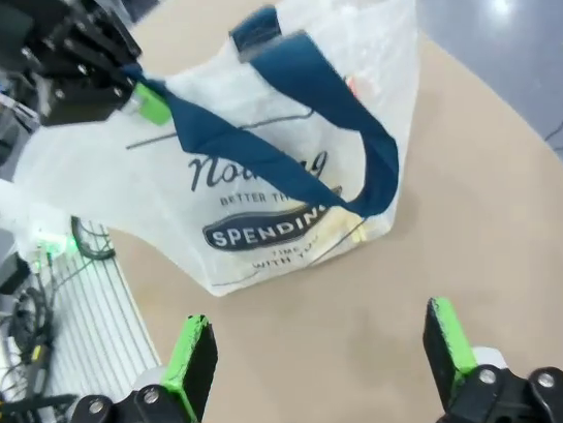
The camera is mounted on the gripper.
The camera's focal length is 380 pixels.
[INFO] front-most of the spot at pixel (127, 126), the spot at pixel (522, 358): The spot at pixel (127, 126).
[INFO] the spot at pixel (81, 87) depth from viewpoint: 210 mm.
[INFO] the spot at pixel (362, 325) depth (from camera): 409 mm.
[INFO] true distance the spot at pixel (362, 325) to the spot at pixel (48, 74): 388 mm.
[INFO] nearer of the spot at pixel (277, 206) and the spot at pixel (326, 285): The spot at pixel (277, 206).
[INFO] distance from camera to the spot at pixel (48, 74): 191 mm.
